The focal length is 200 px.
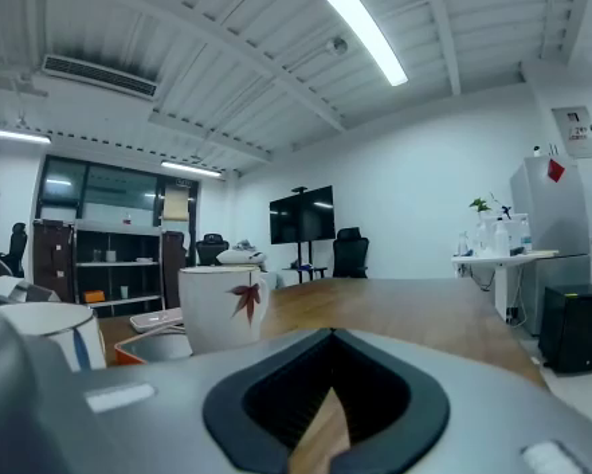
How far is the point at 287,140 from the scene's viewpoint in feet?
12.18

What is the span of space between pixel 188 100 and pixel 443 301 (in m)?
3.58

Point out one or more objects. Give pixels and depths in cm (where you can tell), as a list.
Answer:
- leaf-printed cup (222,304): 16.0 cm
- orange tray (149,347)
- blue-striped cup (50,333)

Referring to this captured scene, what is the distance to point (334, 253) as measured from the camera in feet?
8.93

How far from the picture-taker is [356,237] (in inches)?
101.34

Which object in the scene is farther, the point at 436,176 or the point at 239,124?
the point at 239,124

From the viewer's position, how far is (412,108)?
2.21 m

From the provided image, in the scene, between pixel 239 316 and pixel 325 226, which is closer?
pixel 239 316

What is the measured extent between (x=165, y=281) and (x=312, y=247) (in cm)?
208.3

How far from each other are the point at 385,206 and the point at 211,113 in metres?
3.02

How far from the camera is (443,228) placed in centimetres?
193.0

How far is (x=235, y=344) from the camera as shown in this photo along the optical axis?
0.539ft

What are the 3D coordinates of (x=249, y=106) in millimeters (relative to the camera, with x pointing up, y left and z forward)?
(1936, 766, 2749)

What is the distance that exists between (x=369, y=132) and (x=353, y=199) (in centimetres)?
106.8

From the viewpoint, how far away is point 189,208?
4663 millimetres

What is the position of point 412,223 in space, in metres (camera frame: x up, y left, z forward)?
(0.160, -1.413, 2.195)

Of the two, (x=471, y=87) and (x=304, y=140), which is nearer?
(x=471, y=87)

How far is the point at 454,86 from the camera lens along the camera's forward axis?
5.341 feet
